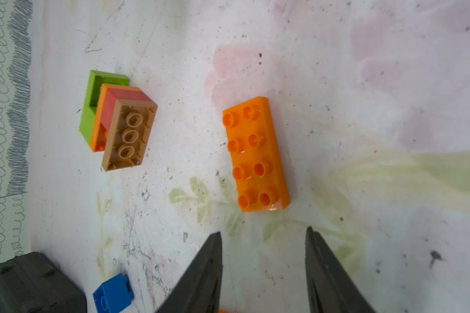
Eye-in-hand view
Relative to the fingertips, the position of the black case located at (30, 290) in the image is lower.
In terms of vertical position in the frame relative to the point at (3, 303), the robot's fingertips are further up.
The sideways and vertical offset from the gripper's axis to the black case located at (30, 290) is 33.3 cm left and 24.4 cm down.
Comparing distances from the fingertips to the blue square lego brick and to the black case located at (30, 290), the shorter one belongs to the blue square lego brick.
